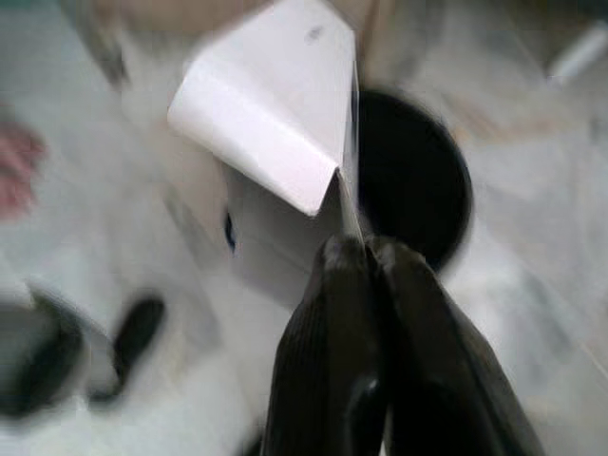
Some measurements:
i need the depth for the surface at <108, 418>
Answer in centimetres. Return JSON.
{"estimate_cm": 64.4}
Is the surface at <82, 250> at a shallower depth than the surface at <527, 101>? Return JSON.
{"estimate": true}
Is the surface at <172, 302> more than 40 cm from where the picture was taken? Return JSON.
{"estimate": true}
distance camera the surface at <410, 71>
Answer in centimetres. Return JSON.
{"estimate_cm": 84.6}
